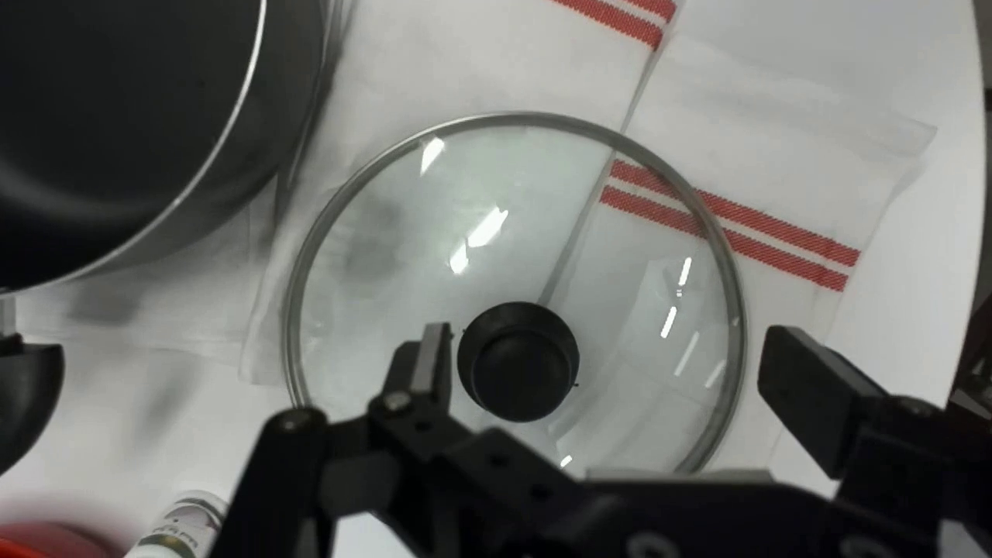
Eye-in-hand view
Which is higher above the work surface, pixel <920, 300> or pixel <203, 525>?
pixel <203, 525>

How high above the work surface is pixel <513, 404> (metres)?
0.06

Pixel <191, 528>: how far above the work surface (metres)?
0.03

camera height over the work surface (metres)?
0.31

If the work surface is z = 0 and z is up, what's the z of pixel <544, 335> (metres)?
0.06

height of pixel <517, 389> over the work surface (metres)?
0.06

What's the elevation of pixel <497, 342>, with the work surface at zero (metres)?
0.06

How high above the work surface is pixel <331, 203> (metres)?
0.00

